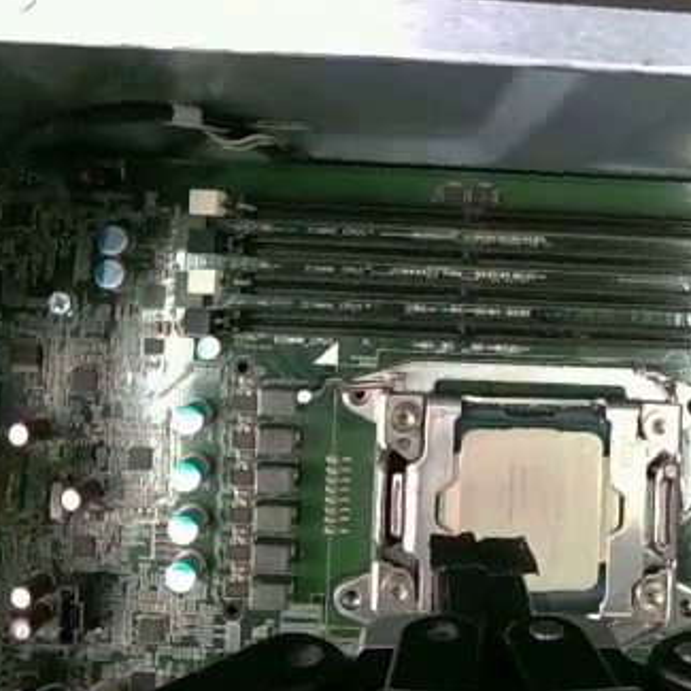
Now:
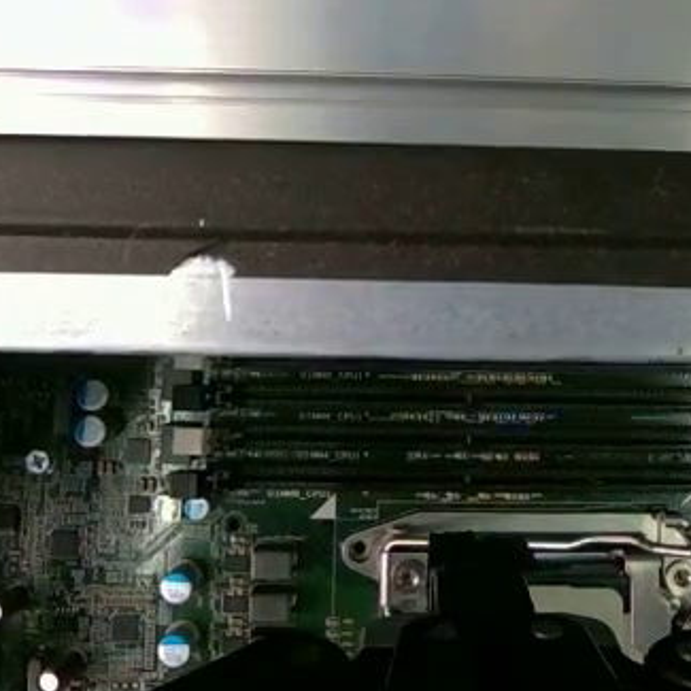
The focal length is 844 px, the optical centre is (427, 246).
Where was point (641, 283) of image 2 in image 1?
[619, 5]
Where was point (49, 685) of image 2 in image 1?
[71, 503]
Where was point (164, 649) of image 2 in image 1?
[177, 476]
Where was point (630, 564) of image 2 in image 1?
[611, 412]
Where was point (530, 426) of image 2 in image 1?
[523, 284]
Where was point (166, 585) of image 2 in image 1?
[179, 417]
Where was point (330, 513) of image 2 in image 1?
[332, 359]
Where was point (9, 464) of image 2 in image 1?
[33, 306]
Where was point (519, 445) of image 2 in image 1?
[512, 300]
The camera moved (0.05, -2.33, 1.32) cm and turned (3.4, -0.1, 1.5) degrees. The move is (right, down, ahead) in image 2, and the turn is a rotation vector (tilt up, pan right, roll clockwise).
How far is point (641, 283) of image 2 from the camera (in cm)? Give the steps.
In image 1: (619, 5)
Lens distortion: small
Without the rotation = (619, 5) rotated by (-3.4, 0.1, -1.5) degrees = (612, 53)
Parallax in y = 53 − 283 = -230 px
Pixels from centre = 53 − 246 = -193 px
Depth = (focal length × move down − pixels from centre × move ahead) ÷ parallax = (844 × (-2.33) − (-193) × 1.32) ÷ (-230) = (-1966.52 − (-254.76)) ÷ (-230) = -1711.76 ÷ (-230) = 7.4 cm
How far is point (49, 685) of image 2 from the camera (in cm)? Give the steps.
In image 1: (71, 503)
Lens distortion: small
Without the rotation = (71, 503) rotated by (-3.4, 0.1, -1.5) degrees = (73, 568)
Parallax in y = 568 − 685 = -117 px
Pixels from centre = 568 − 246 = 322 px
Depth = (focal length × move down − pixels from centre × move ahead) ÷ parallax = (844 × (-2.33) − 322 × 1.32) ÷ (-117) = (-1966.52 − 425.04) ÷ (-117) = -2391.56 ÷ (-117) = 20.4 cm
